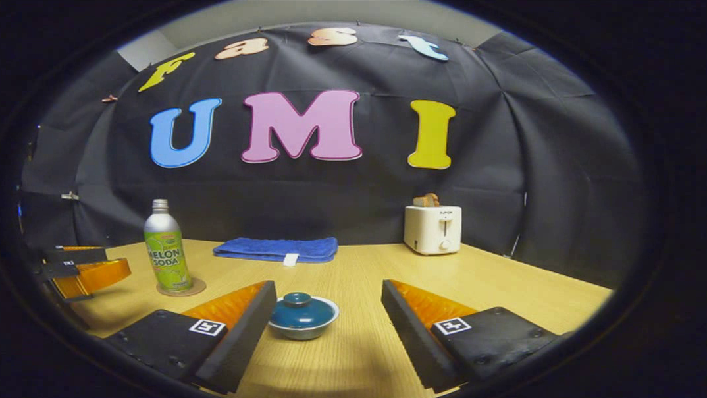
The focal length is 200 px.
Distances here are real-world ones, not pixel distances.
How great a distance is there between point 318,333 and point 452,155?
0.685 m

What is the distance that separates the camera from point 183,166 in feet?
1.553

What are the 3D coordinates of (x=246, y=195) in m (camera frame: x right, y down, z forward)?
(-0.325, -0.019, 0.549)

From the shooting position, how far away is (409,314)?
0.283 feet

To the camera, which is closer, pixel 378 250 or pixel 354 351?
pixel 354 351

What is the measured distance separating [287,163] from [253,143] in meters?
0.130

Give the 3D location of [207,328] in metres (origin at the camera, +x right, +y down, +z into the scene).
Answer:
(-0.061, 0.062, 0.048)

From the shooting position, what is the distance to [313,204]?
59.4cm

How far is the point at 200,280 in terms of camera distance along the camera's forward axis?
250mm

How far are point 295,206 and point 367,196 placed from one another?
8.72 inches

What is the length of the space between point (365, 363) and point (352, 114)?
0.628 meters

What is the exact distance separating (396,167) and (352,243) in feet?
1.026

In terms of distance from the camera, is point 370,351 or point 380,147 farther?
point 380,147

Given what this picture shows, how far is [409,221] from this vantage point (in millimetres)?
606

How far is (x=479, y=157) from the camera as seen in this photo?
1.954 ft

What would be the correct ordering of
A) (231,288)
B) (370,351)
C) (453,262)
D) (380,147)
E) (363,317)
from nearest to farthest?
(370,351), (363,317), (231,288), (453,262), (380,147)

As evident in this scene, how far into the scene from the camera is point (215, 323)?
0.177ft

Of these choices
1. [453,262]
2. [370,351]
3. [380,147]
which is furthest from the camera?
[380,147]

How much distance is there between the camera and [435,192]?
2.118 feet

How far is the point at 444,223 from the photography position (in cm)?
46.6

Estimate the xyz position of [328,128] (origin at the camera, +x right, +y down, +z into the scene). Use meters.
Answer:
(-0.067, -0.234, 0.546)

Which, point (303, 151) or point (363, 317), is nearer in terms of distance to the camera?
point (363, 317)

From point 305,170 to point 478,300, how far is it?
1.820 feet
